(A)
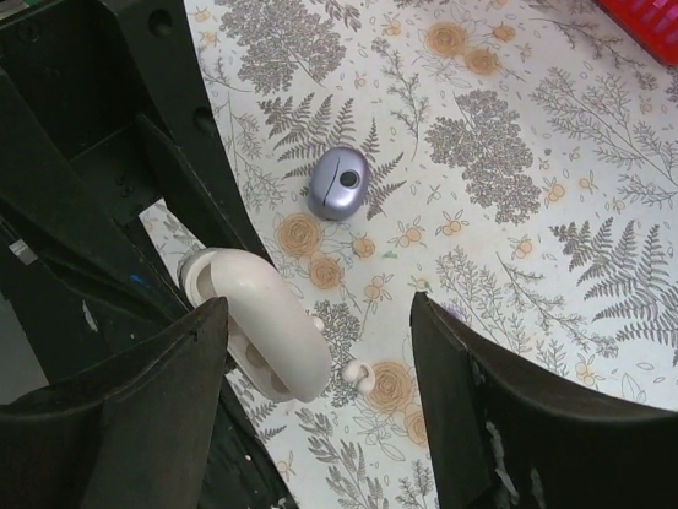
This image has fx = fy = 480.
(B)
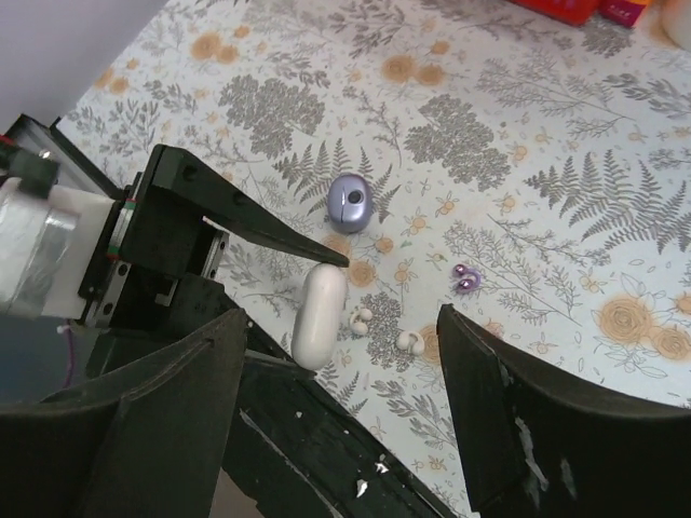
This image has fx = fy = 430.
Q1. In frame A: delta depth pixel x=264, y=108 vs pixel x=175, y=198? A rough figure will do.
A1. That's about 266 mm.

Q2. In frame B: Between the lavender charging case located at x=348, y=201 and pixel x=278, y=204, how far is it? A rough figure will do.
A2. They're about 97 mm apart.

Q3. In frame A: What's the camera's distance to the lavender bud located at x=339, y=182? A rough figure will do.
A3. Depth: 402 mm.

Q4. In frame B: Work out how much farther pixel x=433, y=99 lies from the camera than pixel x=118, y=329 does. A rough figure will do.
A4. Around 275 mm, I think.

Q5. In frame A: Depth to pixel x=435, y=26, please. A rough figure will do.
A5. 466 mm.

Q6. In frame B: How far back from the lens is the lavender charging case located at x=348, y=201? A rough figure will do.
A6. Estimated at 449 mm.

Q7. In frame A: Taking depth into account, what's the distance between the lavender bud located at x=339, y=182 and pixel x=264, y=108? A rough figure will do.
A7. Close to 116 mm.

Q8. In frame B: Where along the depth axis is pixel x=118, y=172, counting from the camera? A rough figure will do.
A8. The depth is 569 mm.

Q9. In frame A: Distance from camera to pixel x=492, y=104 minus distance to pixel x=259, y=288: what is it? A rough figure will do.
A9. Roughly 290 mm farther from the camera.

